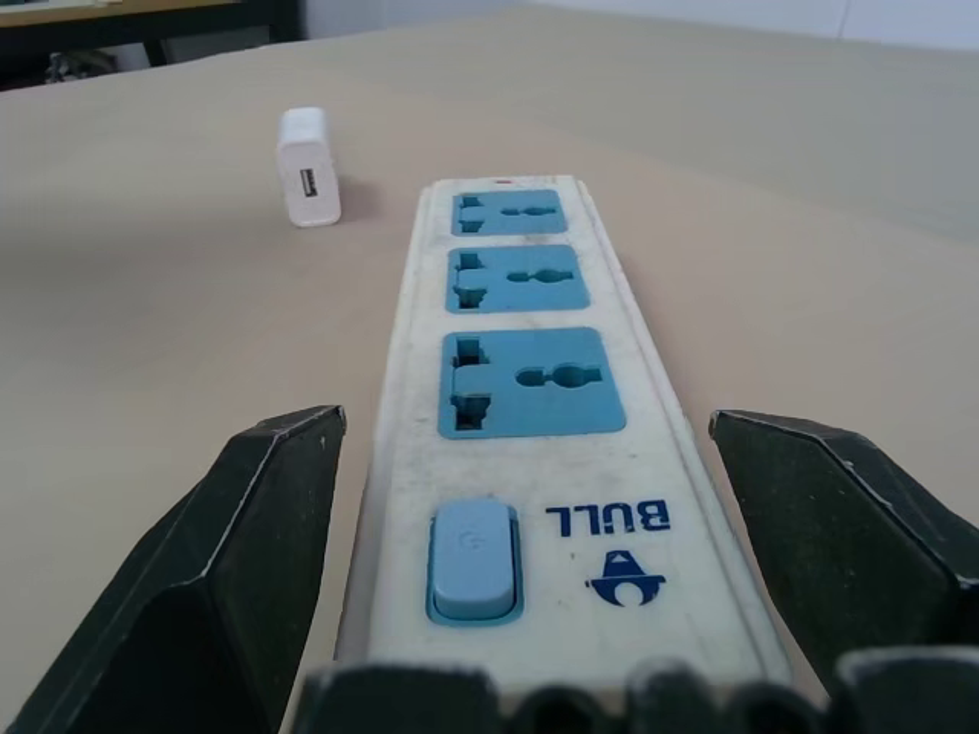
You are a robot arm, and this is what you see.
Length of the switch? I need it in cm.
1.7 cm
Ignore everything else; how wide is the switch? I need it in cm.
1.1 cm
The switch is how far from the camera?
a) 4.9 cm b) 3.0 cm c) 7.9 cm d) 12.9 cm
c
